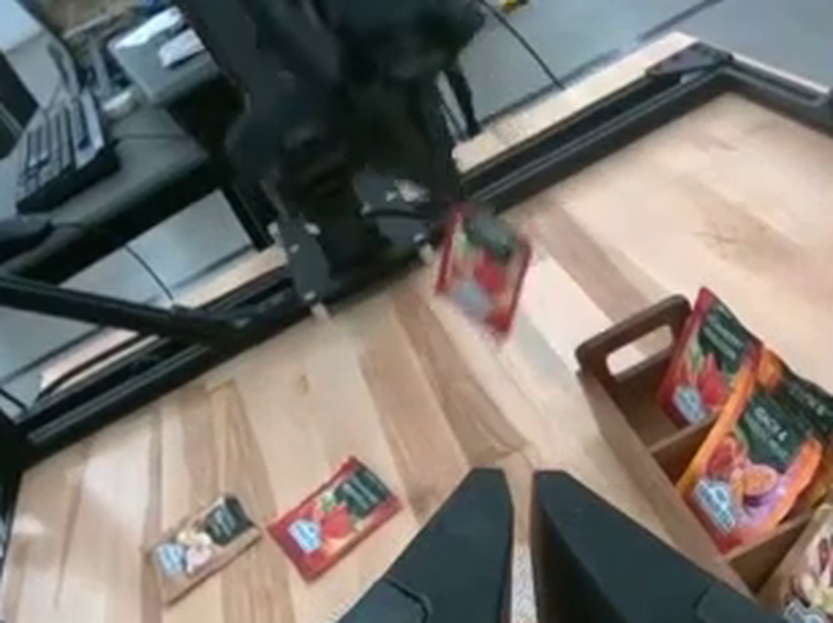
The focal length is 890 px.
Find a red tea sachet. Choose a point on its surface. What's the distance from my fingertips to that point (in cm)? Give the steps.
Where the fingertips would meet: pixel (518, 499), depth: about 10.9 cm
Red tea sachet: pixel (349, 507), depth: about 56.9 cm
Forward = object depth - fingertip depth = 56.9 - 10.9 = 46.0 cm
Right of the fingertips: about -6.4 cm
Down from the fingertips: about 8.3 cm
Distance = sqrt(forward^2 + right^2 + down^2) = sqrt(46.0^2 + (-6.4)^2 + 8.3^2) = 47.2 cm
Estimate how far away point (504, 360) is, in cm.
62.5
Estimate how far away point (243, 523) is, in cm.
60.1
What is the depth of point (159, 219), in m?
1.09
